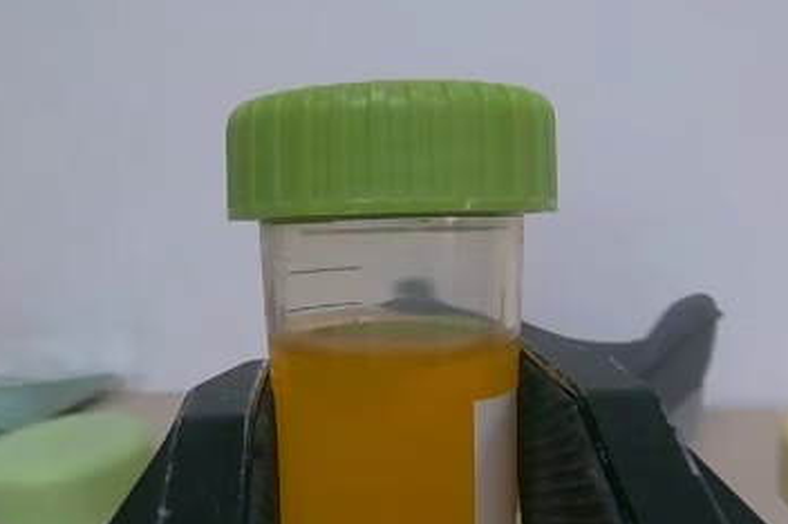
[INFO] physical length of the green cap @ 386,144: 32 millimetres.
[INFO] the green cap @ 386,144 real width: 12 millimetres.
